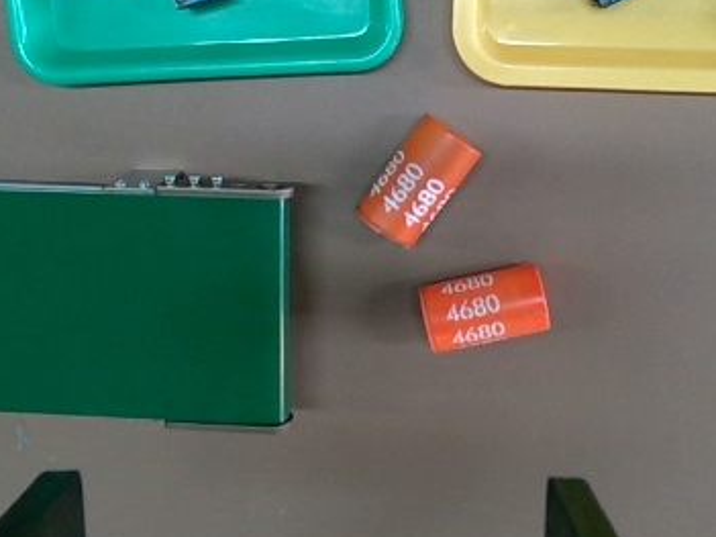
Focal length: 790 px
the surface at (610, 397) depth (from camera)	22.7 inches
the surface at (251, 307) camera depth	19.7 inches
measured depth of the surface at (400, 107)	20.7 inches
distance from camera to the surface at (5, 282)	19.7 inches
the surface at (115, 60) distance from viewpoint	20.2 inches
